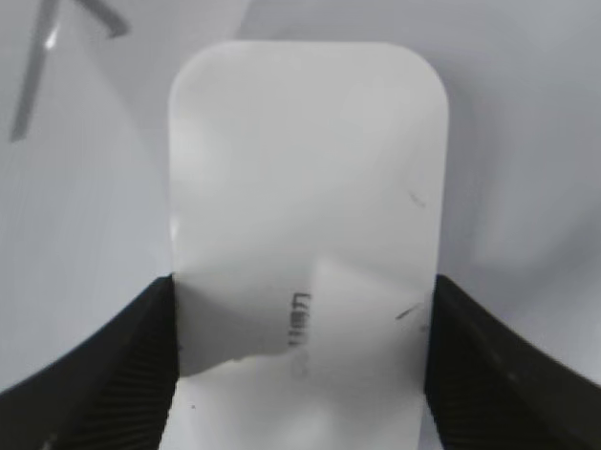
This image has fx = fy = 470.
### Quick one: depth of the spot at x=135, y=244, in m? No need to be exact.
0.15 m.

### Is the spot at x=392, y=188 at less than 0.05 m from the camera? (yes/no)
No.

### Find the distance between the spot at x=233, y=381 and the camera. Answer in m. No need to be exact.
0.11 m.

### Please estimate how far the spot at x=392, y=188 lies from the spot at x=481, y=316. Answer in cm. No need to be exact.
3 cm.

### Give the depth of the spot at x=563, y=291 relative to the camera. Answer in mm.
136 mm.

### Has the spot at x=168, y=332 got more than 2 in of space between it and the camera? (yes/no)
Yes.

